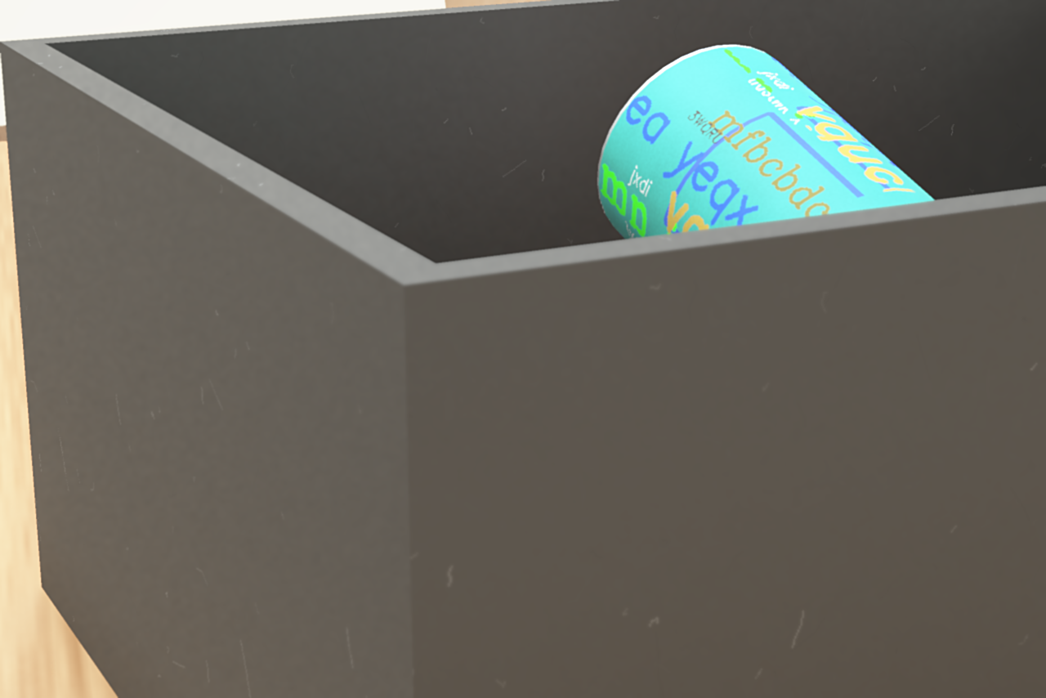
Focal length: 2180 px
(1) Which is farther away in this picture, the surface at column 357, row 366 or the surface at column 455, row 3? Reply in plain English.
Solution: That would be the surface at column 455, row 3.
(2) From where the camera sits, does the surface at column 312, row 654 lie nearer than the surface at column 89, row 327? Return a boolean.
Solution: True
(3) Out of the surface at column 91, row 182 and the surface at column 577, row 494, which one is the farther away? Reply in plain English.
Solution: Looks like the surface at column 91, row 182.
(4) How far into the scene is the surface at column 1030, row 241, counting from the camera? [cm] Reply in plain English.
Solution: About 42.5 centimetres.
